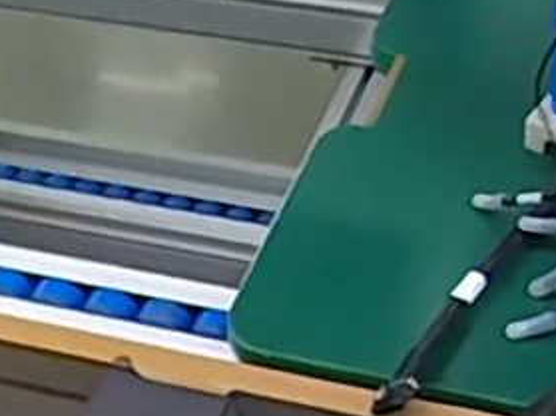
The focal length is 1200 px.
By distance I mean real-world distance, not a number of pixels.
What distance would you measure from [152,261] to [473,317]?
726 mm

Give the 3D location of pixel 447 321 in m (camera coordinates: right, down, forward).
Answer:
(0.098, 0.066, 0.690)

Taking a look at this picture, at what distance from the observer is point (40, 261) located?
816 millimetres

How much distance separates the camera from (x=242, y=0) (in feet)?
3.58

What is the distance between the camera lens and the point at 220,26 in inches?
44.39

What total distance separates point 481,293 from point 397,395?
0.09 metres

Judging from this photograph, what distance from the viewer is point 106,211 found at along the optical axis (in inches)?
55.46

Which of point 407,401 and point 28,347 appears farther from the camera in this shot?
point 28,347

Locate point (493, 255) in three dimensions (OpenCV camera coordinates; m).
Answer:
(0.132, 0.029, 0.725)

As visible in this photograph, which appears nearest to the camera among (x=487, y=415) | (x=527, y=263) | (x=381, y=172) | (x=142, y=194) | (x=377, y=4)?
(x=487, y=415)

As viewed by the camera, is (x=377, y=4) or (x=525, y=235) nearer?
(x=525, y=235)

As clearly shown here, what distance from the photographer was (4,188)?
57.04 inches

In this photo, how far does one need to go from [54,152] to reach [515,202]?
829 mm

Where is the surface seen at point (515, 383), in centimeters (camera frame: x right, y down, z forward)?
(13.2, 9.8, 66.1)

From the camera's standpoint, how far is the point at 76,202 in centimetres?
142.3

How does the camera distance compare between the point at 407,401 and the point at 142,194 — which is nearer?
the point at 407,401

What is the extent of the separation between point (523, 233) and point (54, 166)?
830 mm

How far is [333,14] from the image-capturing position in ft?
3.51

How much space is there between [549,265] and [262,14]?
47.2cm

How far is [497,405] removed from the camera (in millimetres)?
655

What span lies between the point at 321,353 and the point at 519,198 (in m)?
0.15

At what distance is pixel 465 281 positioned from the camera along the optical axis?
2.298 ft

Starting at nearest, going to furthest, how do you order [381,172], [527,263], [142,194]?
[527,263] < [381,172] < [142,194]
